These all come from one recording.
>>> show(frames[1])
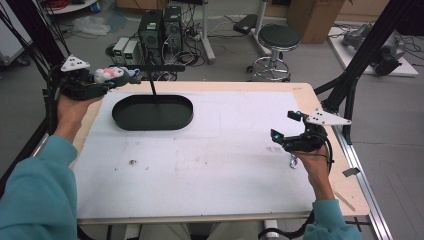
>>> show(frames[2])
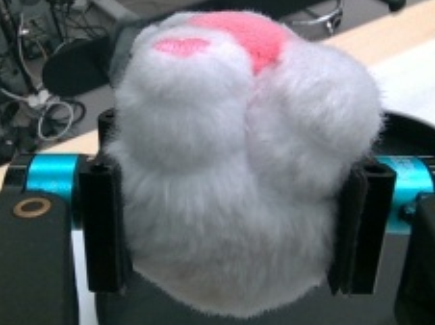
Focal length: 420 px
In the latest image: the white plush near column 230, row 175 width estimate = 4.5 cm.
